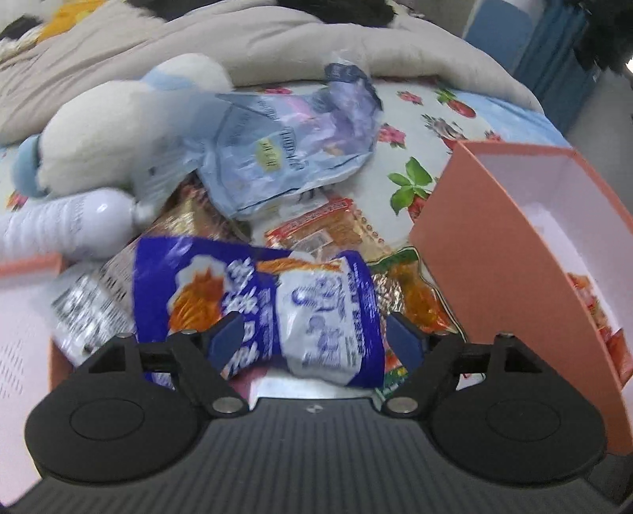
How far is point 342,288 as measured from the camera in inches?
8.31

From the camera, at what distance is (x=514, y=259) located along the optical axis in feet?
0.571

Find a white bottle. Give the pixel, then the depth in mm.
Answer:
[67,225], 171 mm

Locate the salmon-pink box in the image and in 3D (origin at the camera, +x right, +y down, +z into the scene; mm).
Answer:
(495, 253), at (132, 4, 191)

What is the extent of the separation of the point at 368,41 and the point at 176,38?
0.347m

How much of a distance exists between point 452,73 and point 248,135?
20.84 inches

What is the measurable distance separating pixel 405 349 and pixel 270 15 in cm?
56.7

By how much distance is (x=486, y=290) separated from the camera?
204 millimetres

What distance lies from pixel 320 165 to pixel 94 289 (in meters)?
0.234

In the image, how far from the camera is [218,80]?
270 mm

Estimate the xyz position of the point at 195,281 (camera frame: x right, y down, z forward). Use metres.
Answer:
(-0.079, 0.021, 0.182)

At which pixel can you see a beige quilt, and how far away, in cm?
(277, 44), 37.4 cm

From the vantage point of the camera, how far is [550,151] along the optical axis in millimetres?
271

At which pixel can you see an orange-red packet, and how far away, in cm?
[328,229], 26.3 cm

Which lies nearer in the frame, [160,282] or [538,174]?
[160,282]

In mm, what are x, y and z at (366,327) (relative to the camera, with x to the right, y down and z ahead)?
(36, 57, 206)

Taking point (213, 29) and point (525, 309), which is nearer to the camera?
point (525, 309)

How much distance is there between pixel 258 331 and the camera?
0.597ft

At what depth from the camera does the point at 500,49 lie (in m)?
1.107

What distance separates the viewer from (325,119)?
0.313 metres

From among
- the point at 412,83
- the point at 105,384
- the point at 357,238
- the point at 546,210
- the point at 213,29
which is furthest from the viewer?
the point at 412,83

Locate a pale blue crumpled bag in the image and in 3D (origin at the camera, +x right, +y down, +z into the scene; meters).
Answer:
(285, 146), at (-0.032, -0.106, 0.296)

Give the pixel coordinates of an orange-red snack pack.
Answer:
[594, 301]
